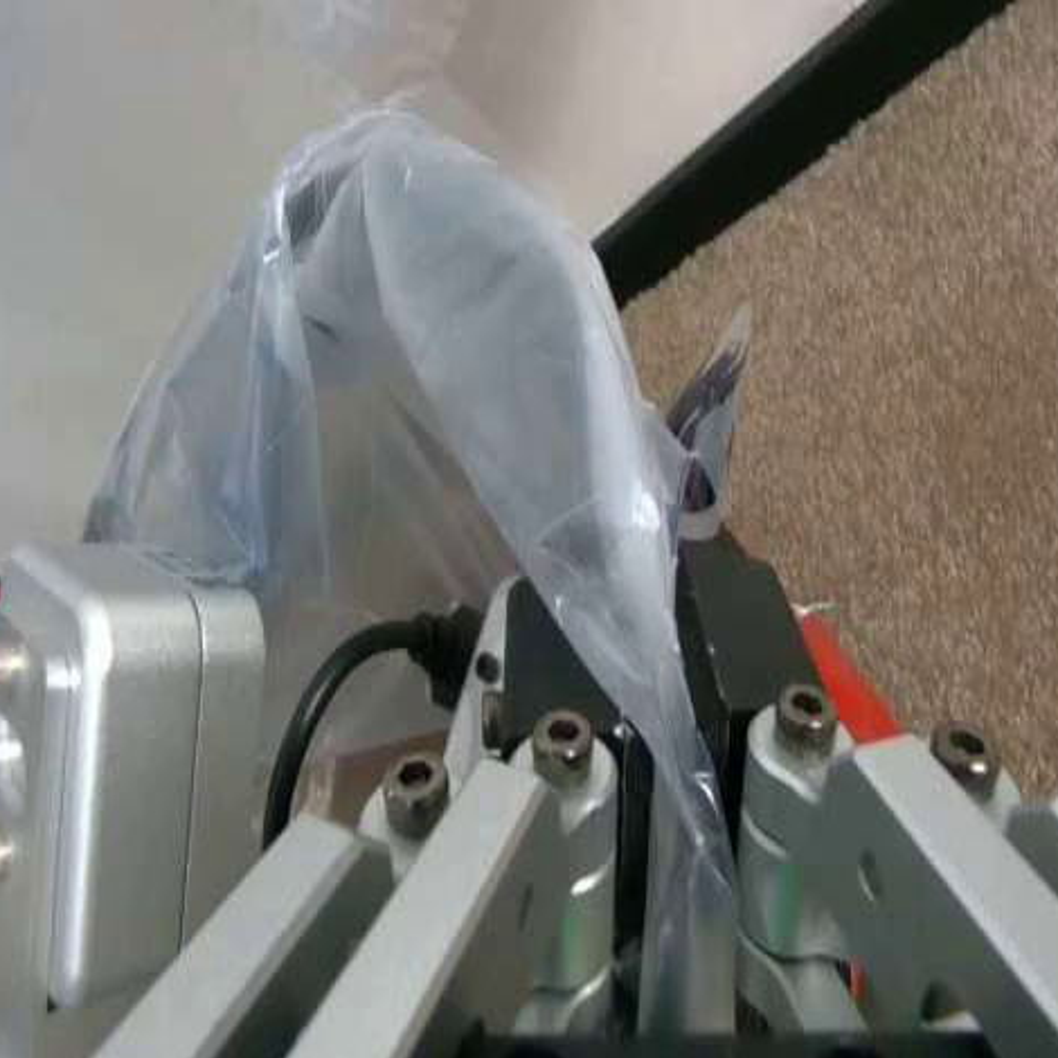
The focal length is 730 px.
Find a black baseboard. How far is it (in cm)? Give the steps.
Pixel: (890, 43)
Edges: (765, 91), (817, 156)
Span in the image = √((817 − 765)² + (156 − 91)²) = 83 px
True span ≈ 4.6 cm
Depth = focal length × true span / span in the image = 730 × 4.6 / 83 = 40.5 cm
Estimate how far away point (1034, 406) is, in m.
0.333
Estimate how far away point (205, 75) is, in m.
0.406
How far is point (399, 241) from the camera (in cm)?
12.2
